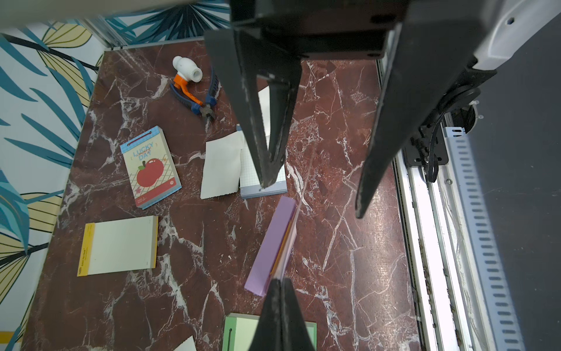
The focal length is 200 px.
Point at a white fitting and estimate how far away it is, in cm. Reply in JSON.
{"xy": [190, 72], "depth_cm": 44.6}
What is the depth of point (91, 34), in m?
0.543
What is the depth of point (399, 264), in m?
0.330
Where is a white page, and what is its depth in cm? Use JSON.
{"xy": [123, 243], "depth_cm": 38.2}
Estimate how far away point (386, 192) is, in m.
0.363
